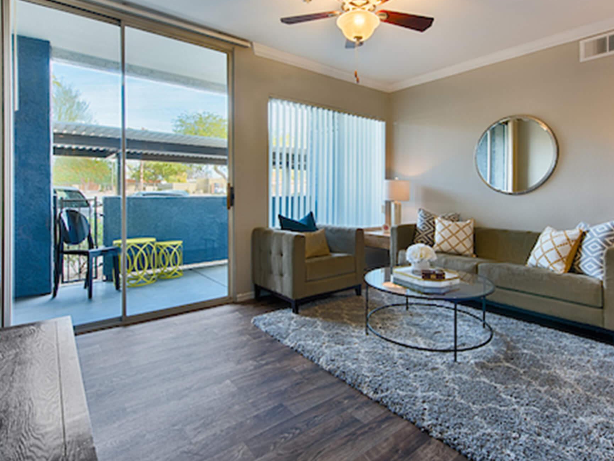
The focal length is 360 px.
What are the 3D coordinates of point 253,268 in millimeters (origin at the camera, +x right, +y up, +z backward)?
(-560, -405, -4002)

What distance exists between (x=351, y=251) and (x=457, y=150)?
1840 mm

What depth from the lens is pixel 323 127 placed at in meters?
4.51

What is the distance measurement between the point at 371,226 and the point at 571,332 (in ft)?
9.15

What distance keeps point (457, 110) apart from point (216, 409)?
3985 millimetres

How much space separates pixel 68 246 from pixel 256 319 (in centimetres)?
177

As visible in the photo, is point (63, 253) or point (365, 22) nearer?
point (365, 22)

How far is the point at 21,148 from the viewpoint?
3.01 meters

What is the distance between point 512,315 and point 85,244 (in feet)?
12.9

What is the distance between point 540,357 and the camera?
2.37 metres

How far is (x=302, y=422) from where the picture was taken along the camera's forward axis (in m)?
1.86

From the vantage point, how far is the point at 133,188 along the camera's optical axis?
338cm

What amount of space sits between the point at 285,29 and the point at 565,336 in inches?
141

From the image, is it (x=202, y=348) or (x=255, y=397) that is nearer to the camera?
(x=255, y=397)

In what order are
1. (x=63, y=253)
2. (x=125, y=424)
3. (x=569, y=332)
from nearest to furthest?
(x=125, y=424), (x=569, y=332), (x=63, y=253)

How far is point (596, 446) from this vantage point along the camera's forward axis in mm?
1531

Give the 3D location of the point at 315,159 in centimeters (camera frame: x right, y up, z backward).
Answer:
(13, 88, -447)

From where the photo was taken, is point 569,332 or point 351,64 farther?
point 351,64

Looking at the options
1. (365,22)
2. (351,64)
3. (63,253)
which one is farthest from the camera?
(351,64)

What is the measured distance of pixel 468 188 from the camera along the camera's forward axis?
418cm

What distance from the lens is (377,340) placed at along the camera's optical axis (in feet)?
9.00

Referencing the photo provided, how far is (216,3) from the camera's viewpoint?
303 centimetres

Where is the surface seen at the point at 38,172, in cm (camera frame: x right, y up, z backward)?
(-212, 47, -308)
